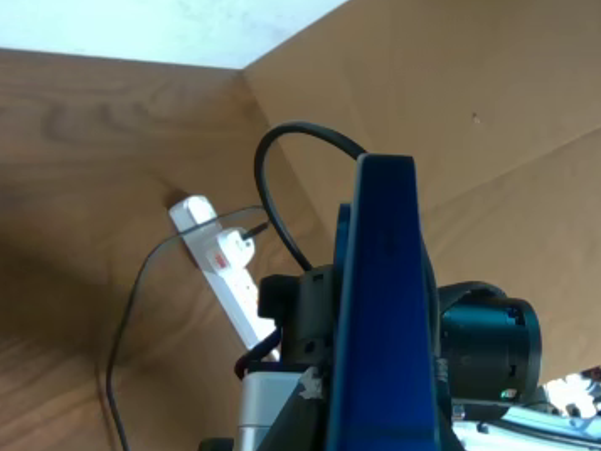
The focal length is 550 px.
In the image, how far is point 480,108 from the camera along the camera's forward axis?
922 millimetres

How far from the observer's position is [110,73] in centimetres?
72.2

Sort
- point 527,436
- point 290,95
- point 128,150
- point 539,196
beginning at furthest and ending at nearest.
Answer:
point 290,95
point 539,196
point 128,150
point 527,436

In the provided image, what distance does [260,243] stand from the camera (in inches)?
33.70

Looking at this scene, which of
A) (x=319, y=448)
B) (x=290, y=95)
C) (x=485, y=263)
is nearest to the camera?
(x=319, y=448)

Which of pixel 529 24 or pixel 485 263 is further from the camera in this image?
pixel 485 263

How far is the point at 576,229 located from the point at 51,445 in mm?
831

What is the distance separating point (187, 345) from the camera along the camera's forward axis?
24.41 inches

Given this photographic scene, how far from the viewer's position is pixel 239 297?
2.277 ft

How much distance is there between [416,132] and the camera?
97.6 centimetres

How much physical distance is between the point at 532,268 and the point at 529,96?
30.6 centimetres

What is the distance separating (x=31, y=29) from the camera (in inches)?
22.62

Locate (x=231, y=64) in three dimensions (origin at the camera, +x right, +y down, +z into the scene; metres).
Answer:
(-0.124, -0.299, 1.032)

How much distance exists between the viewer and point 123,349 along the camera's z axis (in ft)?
1.79

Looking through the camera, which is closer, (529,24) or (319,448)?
(319,448)

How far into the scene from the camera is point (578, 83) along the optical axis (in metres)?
0.85

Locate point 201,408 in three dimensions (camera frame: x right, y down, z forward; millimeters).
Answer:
(-101, 192, 596)

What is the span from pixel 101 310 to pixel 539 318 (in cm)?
75.7

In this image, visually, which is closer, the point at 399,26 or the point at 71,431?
the point at 71,431

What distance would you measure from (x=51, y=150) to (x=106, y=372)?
229 millimetres

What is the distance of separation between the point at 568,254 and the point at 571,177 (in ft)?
0.46

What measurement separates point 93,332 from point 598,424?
0.43 m

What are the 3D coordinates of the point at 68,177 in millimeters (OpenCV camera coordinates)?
(-231, -49, 583)
